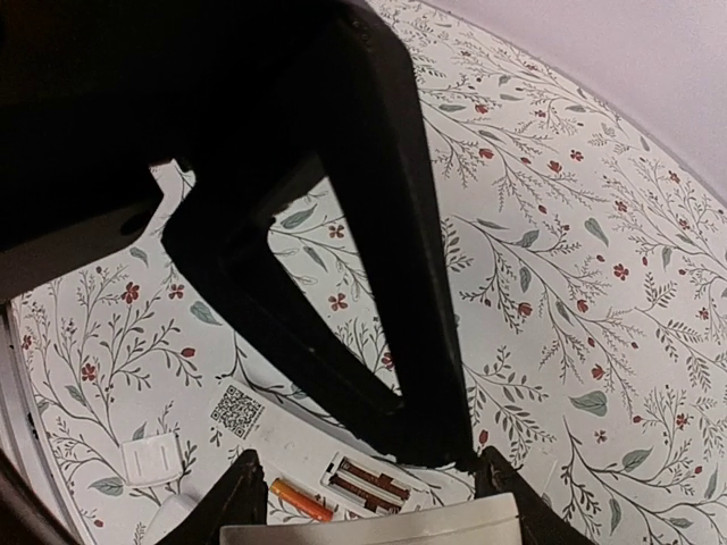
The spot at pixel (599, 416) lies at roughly 0.24 m from the camera.
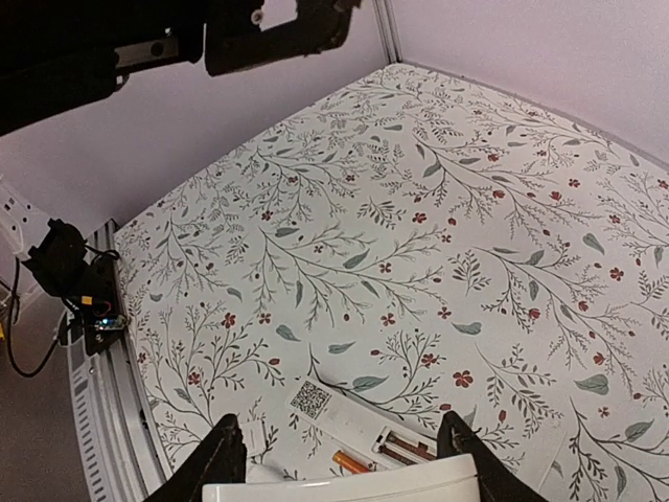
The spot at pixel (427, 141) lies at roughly 0.50 m from the camera.
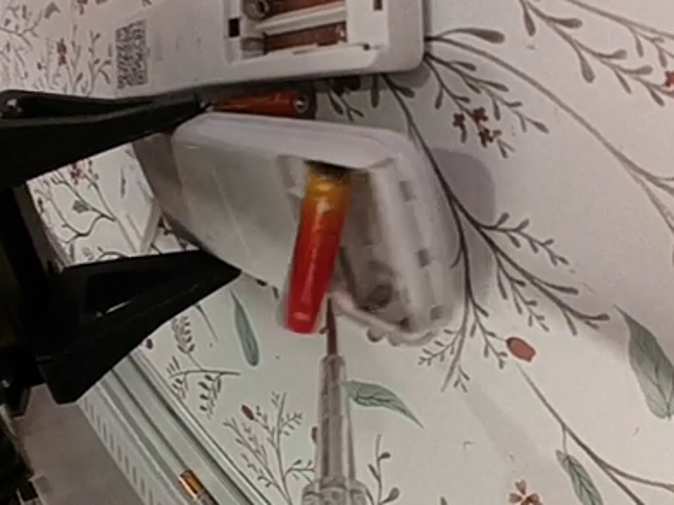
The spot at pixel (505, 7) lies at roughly 0.13 m from the camera.
